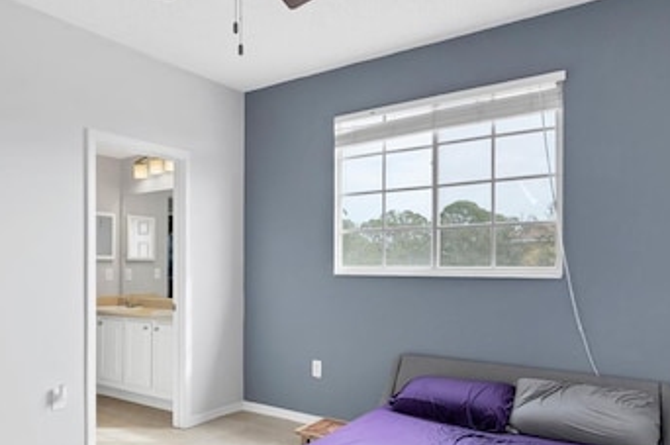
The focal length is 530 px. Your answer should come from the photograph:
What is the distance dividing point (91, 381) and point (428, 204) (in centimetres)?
258

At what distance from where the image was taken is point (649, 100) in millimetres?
3232

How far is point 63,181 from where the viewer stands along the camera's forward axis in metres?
3.14

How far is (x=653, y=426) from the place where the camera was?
2.73m

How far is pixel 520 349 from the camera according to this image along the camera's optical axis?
3.41 meters

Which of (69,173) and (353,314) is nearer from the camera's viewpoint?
(69,173)

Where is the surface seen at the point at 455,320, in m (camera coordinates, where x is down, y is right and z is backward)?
(0.67, 0.77, -3.63)

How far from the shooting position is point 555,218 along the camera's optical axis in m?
3.42

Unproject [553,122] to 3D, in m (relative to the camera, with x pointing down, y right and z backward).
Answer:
(-0.57, 1.27, -3.49)

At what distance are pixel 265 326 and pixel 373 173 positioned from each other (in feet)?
5.09

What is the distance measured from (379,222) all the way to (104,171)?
3299 mm

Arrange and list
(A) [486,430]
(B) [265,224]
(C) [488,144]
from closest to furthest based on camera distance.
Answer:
(A) [486,430], (C) [488,144], (B) [265,224]

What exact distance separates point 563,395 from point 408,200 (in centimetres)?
161

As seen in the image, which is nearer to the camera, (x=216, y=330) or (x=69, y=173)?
(x=69, y=173)

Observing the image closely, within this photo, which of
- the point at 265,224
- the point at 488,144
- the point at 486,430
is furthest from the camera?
the point at 265,224

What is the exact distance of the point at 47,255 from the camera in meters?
3.02

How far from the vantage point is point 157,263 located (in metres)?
5.69

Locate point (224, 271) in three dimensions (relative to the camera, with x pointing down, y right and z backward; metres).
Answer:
(0.43, -0.96, -4.38)

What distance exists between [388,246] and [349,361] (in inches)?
36.2

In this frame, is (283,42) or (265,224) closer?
(283,42)

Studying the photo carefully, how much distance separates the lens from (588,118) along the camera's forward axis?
338cm

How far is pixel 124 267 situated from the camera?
5724 mm

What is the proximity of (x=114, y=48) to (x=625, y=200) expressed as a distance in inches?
129
